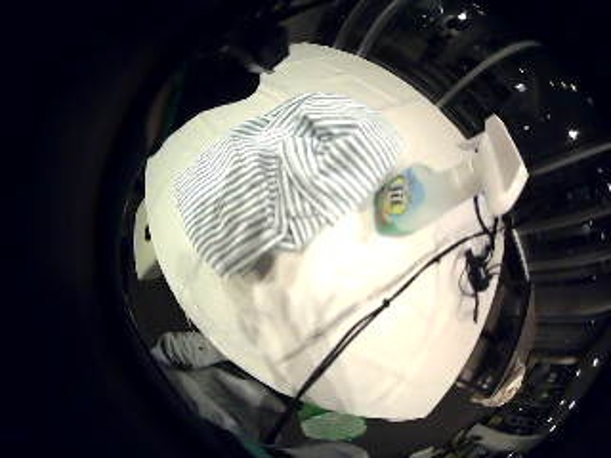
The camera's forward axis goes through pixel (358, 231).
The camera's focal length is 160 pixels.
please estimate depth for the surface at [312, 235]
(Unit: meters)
approximately 0.202m
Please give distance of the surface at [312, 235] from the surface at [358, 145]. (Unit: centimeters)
approximately 13.8cm
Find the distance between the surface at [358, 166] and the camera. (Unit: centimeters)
approximately 21.0cm
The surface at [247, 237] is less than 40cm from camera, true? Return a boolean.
true
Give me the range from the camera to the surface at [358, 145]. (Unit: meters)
approximately 0.195m
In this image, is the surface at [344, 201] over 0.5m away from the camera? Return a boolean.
false
